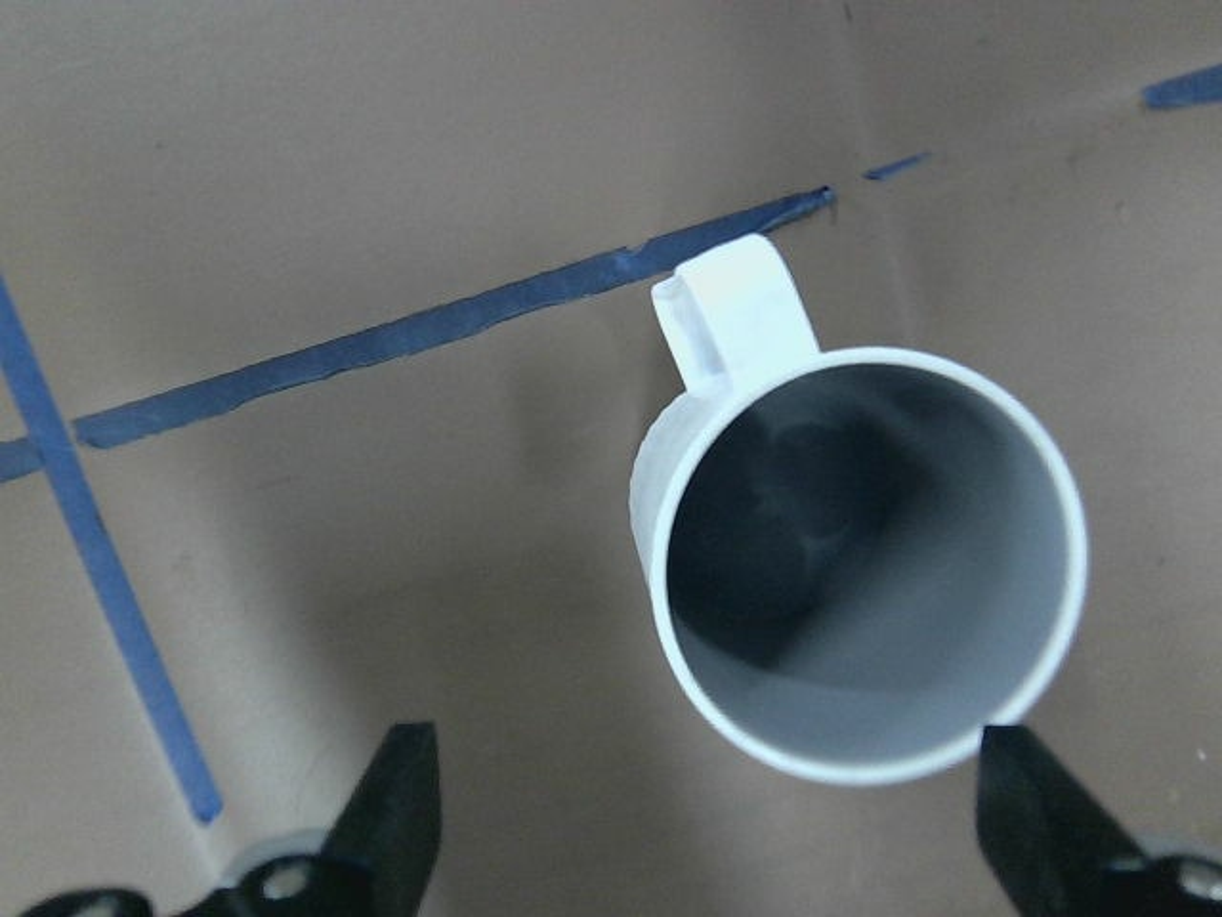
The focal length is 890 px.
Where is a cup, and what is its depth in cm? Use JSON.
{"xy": [858, 562], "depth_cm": 25.1}
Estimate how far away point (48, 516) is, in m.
0.248
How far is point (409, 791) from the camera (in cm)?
12.4
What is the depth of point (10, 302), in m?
0.238
